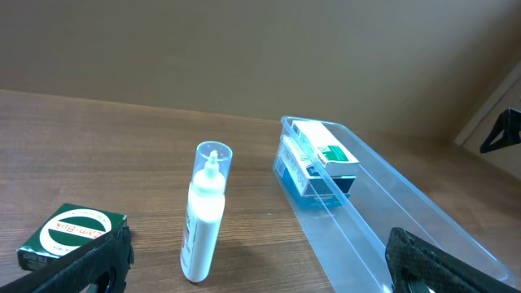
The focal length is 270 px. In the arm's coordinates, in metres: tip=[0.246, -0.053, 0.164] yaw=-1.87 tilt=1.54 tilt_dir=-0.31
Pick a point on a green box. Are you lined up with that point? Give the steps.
Green box: at (78, 223)
Going straight down, the gripper lands: below the image
Offset right in the image ≈ -0.144 m
Offset up in the image ≈ 0.122 m
Image right, in the arm's axes = (cos(yaw), sin(yaw)) = (cos(-1.87), sin(-1.87)) = (-0.295, -0.956)
Image up, in the arm's axes = (-sin(yaw), cos(yaw)) = (0.956, -0.295)
Move = offset right · image right + offset up · image up = -0.144 · (-0.295, -0.956) + 0.122 · (0.956, -0.295) = (0.159, 0.102) m
Target = tip + move = (0.246, -0.053) + (0.159, 0.102) = (0.405, 0.049) m
Length of the move = √(0.159² + 0.102²) = 0.189 m
Lined up (within 0.02 m)? 0.189 ≥ 0.02, so no
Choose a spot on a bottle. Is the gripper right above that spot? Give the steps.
Bottle: at (205, 207)
Going straight down, the gripper lands: below the image
Offset right in the image ≈ -0.025 m
Offset up in the image ≈ 0.099 m
Image right, in the arm's axes = (cos(yaw), sin(yaw)) = (cos(-1.87), sin(-1.87)) = (-0.295, -0.956)
Image up, in the arm's axes = (-sin(yaw), cos(yaw)) = (0.956, -0.295)
Move = offset right · image right + offset up · image up = -0.025 · (-0.295, -0.956) + 0.099 · (0.956, -0.295) = (0.102, -0.005) m
Target = tip + move = (0.246, -0.053) + (0.102, -0.005) = (0.348, -0.058) m
Length of the move = √(0.102² + (-0.005)²) = 0.102 m
Lined up (within 0.02 m)? 0.102 ≥ 0.02, so no
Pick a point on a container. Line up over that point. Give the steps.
Container: at (346, 229)
Going straight down, the gripper lands: below the image
Offset right in the image ≈ 0.119 m
Offset up in the image ≈ 0.134 m
Image right, in the arm's axes = (cos(yaw), sin(yaw)) = (cos(-1.87), sin(-1.87)) = (-0.295, -0.956)
Image up, in the arm's axes = (-sin(yaw), cos(yaw)) = (0.956, -0.295)
Move = offset right · image right + offset up · image up = 0.119 · (-0.295, -0.956) + 0.134 · (0.956, -0.295) = (0.093, -0.153) m
Target = tip + move = (0.246, -0.053) + (0.093, -0.153) = (0.339, -0.206) m
Length of the move = √(0.093² + (-0.153)²) = 0.179 m
Lined up before moving (within 0.02 m)? 0.179 ≥ 0.02, so no
